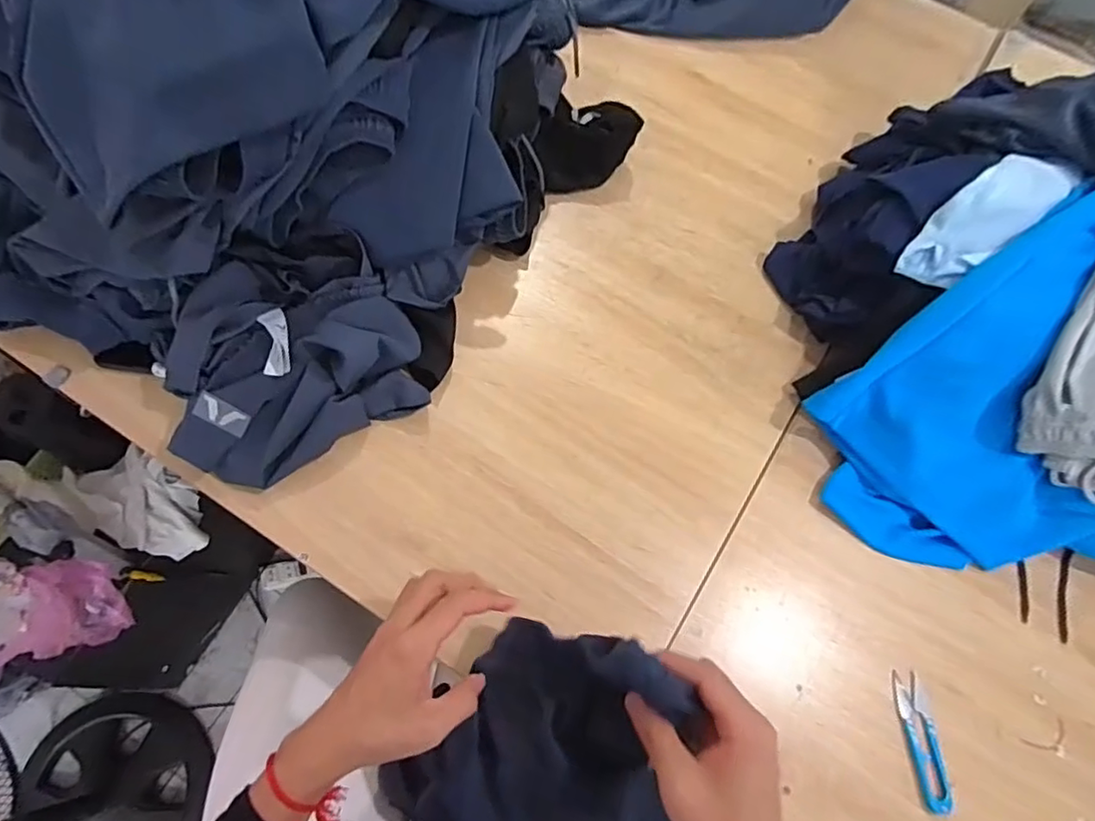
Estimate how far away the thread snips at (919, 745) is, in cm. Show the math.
Edge pixels: (897, 672), (940, 817)
Real span ≈ 14.1 cm
Span in the image = √((940 - 897)² + (817 - 672)²) = 151 px
Focal length ≈ 600 px
Distance from the camera = focal length · real span / span in the image = 600 · 14.1 / 151 = 56.0 cm
